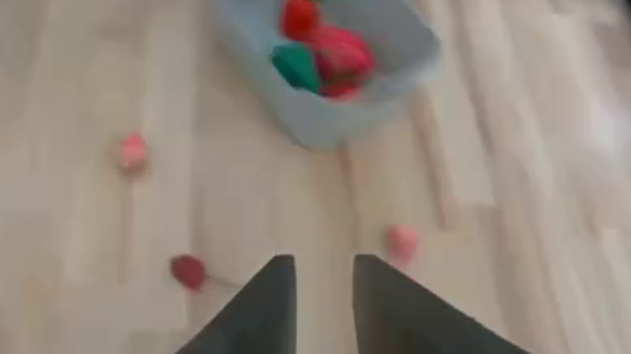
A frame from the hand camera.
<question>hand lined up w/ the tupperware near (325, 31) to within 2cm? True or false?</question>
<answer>False</answer>
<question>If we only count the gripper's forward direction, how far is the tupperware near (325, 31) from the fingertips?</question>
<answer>40.3cm</answer>
